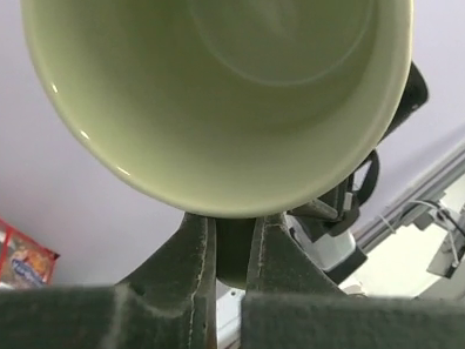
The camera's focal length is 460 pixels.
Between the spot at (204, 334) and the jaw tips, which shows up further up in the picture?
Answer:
The jaw tips are further up in the picture.
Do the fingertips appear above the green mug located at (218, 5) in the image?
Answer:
No.
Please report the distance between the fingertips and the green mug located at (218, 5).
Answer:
The green mug located at (218, 5) is located 7.4 cm from the end effector's fingertips.
